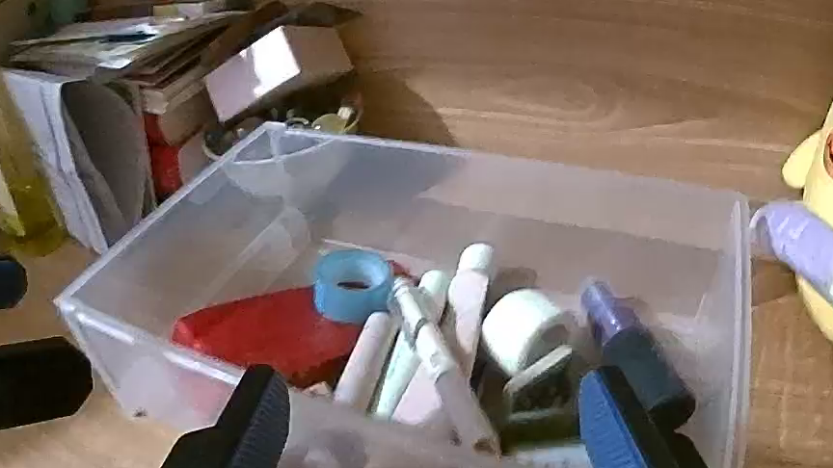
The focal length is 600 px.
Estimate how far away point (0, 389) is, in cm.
10.0
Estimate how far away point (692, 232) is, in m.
0.261
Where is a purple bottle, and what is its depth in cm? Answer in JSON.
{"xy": [625, 341], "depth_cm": 24.3}
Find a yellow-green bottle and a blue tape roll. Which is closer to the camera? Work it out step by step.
Yellow-green bottle: at (9, 185), depth ≈ 35.1 cm
Blue tape roll: at (341, 302), depth ≈ 28.4 cm
Depths: 28.4 < 35.1
Answer: blue tape roll
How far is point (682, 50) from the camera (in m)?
0.322
